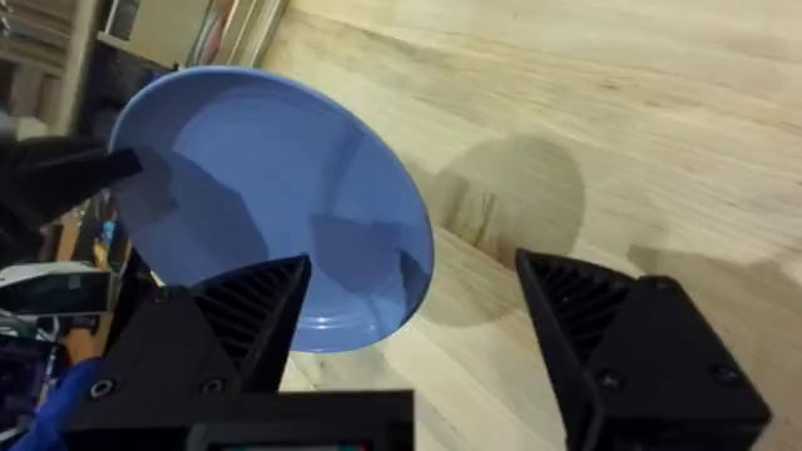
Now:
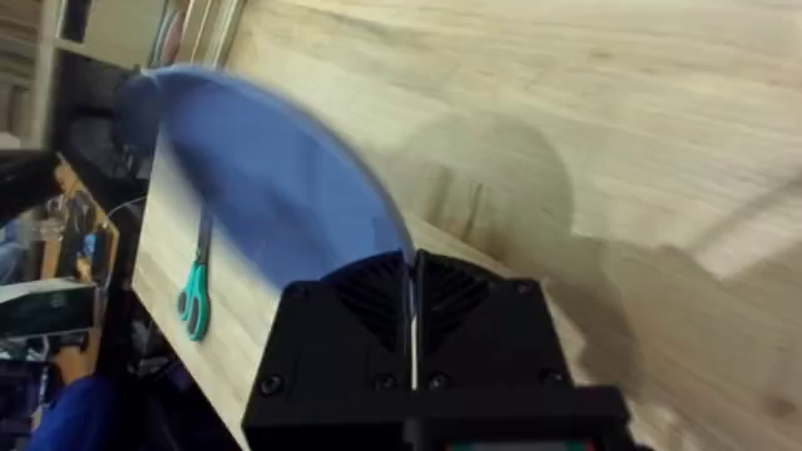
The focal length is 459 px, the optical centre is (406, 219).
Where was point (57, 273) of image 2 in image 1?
[73, 256]
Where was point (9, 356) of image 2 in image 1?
[17, 334]
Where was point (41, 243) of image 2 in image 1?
[60, 227]
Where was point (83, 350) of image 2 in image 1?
[93, 332]
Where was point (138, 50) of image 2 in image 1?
[178, 51]
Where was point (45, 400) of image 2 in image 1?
[51, 379]
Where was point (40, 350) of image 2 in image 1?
[50, 330]
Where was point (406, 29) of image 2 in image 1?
[433, 49]
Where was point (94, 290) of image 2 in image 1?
[109, 275]
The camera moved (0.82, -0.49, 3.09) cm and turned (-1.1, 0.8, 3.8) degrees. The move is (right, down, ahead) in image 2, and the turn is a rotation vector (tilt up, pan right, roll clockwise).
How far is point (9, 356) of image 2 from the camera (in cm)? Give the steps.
Same point in image 1: (17, 334)
Lens distortion: small
With the camera's turn undone = (17, 334) rotated by (1.1, -0.8, -3.8) degrees = (16, 352)
Shift in x = 16 - 9 = 7 px, too small to triangulate
Depth ≈ 173.5 cm
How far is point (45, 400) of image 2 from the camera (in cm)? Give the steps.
Same point in image 1: (51, 379)
Lens distortion: small
With the camera's turn undone = (51, 379) rotated by (1.1, -0.8, -3.8) degrees = (54, 394)
Shift in x = 54 - 45 = 9 px, too small to triangulate
Depth ≈ 165.3 cm
